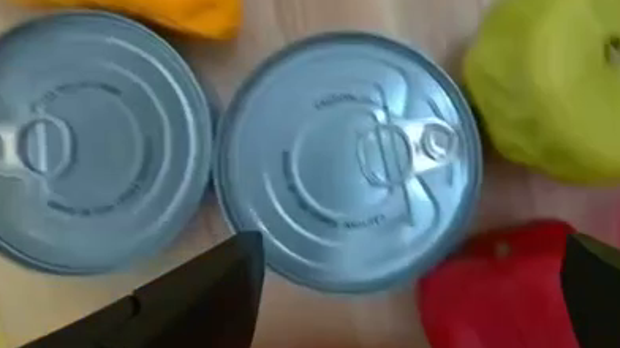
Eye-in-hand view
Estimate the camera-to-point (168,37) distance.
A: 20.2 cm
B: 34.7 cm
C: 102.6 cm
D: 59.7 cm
A
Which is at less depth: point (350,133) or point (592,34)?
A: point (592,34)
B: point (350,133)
A
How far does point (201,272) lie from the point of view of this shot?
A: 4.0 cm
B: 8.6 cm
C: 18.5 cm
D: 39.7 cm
B
